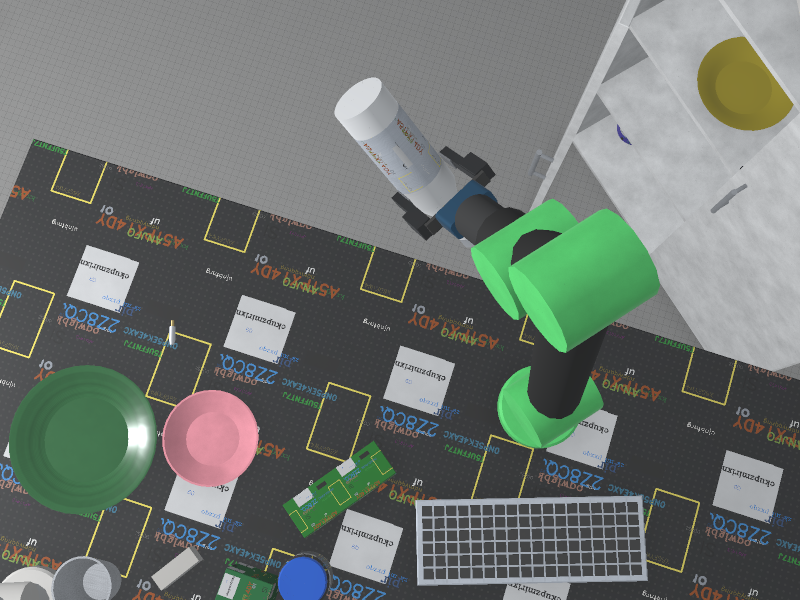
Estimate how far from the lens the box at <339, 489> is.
4.8 feet.
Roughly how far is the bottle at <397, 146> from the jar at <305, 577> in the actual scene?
2.1 feet.
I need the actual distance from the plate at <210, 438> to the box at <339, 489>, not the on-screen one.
0.8 feet.
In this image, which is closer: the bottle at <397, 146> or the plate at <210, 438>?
The bottle.
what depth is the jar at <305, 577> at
4.7 feet.
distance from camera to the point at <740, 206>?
6.1 feet.
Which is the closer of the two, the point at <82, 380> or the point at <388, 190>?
The point at <82, 380>.
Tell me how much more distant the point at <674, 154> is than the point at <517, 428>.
2.1 feet.
